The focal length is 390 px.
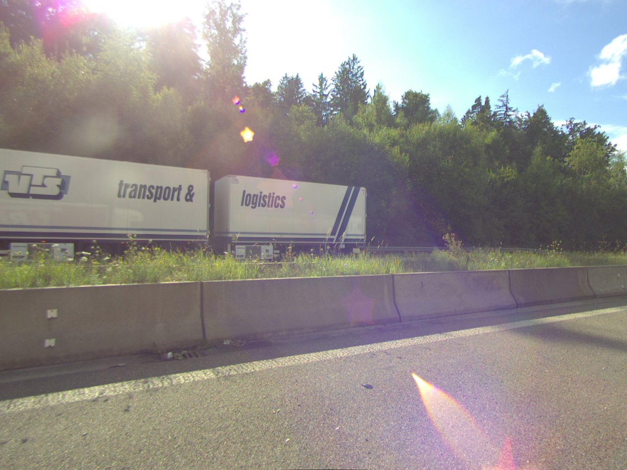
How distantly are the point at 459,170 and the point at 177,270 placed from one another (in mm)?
35926

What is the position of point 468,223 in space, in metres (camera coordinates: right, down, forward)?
(15.76, -1.10, 38.58)

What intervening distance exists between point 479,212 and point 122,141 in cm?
3159

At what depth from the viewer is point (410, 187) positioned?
3659cm

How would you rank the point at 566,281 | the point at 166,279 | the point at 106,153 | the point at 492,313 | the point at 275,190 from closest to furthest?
the point at 166,279
the point at 492,313
the point at 566,281
the point at 275,190
the point at 106,153

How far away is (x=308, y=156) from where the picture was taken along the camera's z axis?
32.8m

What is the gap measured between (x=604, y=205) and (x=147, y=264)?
6479 centimetres

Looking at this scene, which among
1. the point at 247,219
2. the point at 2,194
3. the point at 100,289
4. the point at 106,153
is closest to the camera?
the point at 100,289

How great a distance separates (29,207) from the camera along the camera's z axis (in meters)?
13.9

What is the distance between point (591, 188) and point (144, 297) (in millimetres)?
59469

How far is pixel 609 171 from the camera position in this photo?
54693 mm

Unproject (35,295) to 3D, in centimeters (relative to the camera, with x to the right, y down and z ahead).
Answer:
(-326, 69, 468)

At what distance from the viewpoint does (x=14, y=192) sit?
46.0 ft

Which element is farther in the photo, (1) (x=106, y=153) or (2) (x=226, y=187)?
(1) (x=106, y=153)

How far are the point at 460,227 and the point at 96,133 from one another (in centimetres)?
3392

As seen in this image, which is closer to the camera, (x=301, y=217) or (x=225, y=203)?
(x=225, y=203)

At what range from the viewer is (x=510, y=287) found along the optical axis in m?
8.92

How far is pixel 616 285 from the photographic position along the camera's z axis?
11.2 meters

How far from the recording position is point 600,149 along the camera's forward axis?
5079cm

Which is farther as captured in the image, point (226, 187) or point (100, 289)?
point (226, 187)

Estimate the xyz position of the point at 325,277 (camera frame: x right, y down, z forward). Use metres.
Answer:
(0.20, 0.70, 6.56)

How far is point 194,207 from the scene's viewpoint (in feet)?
54.3

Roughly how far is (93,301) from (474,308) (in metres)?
6.93
